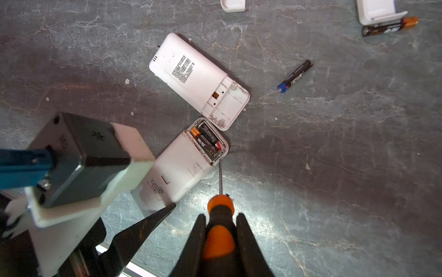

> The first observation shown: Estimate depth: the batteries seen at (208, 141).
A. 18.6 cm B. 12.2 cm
A
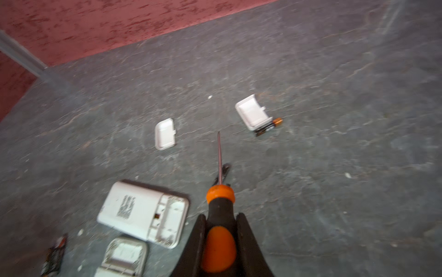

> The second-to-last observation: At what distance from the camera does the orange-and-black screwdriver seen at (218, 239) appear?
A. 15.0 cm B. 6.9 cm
B
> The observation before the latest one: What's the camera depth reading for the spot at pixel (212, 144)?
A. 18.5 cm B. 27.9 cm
A
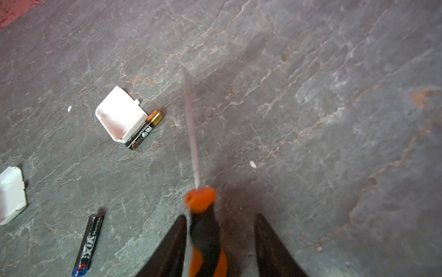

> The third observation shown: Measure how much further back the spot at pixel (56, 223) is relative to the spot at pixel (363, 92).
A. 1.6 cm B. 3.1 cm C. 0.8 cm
B
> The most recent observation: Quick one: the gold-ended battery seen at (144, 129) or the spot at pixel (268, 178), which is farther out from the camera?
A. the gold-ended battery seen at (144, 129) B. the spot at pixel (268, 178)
A
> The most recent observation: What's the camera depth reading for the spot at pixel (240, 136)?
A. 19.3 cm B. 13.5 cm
B
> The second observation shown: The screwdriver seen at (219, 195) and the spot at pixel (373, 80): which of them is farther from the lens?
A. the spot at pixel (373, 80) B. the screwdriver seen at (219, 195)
A
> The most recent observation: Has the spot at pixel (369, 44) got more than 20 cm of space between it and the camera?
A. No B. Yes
A
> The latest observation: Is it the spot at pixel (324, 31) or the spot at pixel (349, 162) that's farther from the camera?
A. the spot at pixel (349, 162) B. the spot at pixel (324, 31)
B
